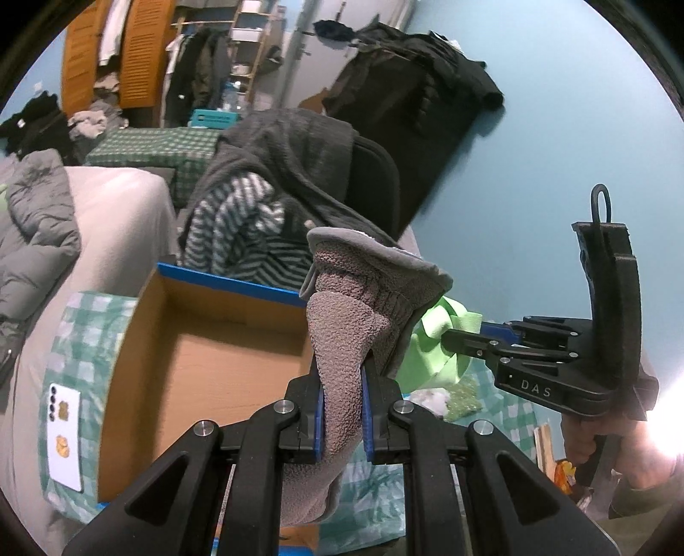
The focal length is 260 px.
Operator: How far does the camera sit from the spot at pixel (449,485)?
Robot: Its depth is about 0.045 metres.
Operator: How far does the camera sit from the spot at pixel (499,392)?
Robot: Its depth is about 0.467 metres.
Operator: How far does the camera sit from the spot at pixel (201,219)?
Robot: Its depth is about 0.427 metres.
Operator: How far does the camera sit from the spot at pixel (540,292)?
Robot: Its depth is about 0.530 metres.
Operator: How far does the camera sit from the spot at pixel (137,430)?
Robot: Its depth is about 0.226 metres.
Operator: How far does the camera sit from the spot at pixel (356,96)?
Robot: Its depth is about 0.740 metres.
